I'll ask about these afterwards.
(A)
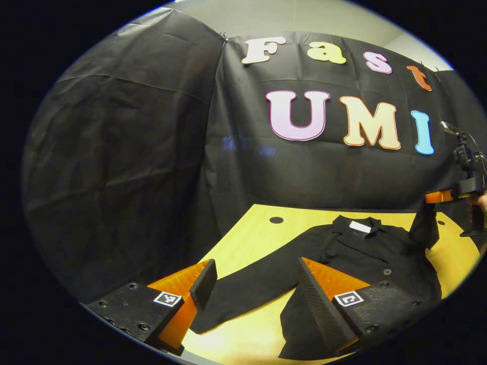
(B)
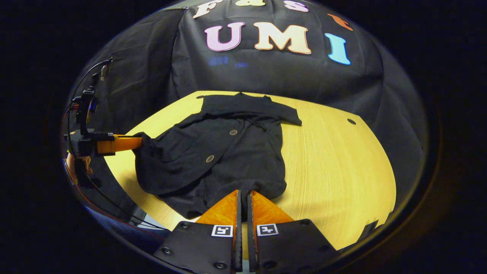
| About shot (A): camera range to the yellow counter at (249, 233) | 47.4 cm |
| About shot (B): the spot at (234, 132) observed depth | 34.7 cm |
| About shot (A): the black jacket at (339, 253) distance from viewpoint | 29.4 cm |
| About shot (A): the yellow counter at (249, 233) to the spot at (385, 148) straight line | 74.4 cm |
